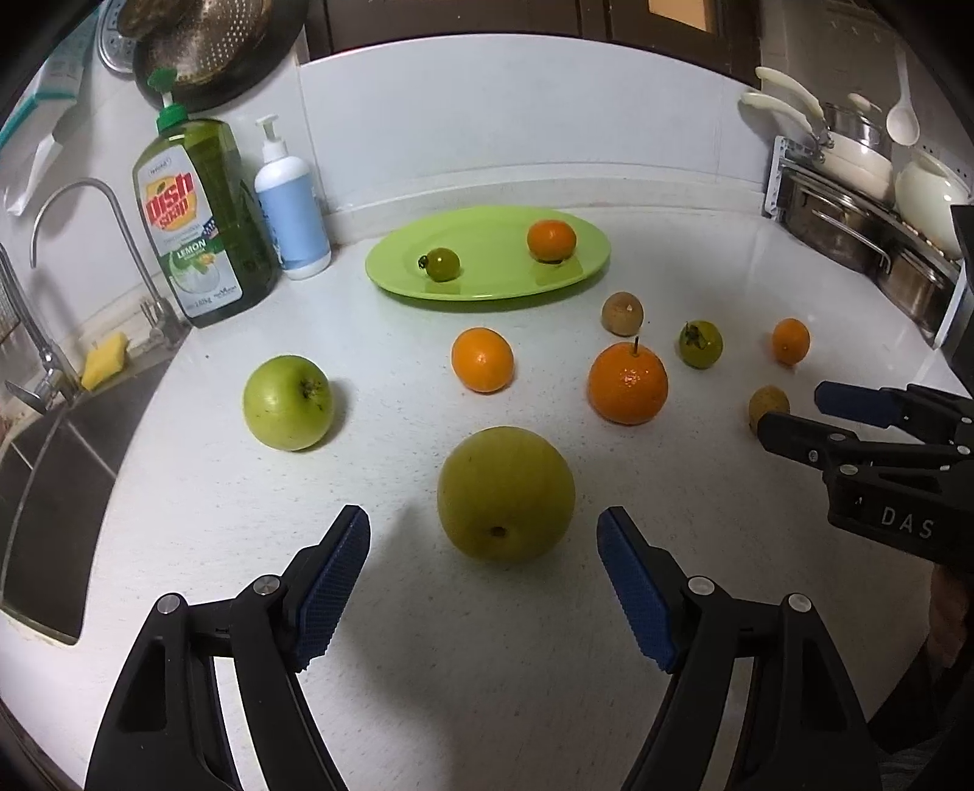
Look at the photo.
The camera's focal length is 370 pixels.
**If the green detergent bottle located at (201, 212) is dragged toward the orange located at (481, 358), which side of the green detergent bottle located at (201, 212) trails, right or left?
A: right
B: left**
B

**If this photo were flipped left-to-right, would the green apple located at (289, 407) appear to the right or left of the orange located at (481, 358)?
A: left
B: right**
B

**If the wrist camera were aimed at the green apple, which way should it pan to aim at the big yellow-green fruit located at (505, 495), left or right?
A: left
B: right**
B

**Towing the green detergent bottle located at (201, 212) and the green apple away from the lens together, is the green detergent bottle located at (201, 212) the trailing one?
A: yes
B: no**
B

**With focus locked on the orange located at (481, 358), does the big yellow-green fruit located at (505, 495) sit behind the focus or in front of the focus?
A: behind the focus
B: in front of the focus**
B

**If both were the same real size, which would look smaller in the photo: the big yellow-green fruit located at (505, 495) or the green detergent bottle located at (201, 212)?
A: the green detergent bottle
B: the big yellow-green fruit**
A

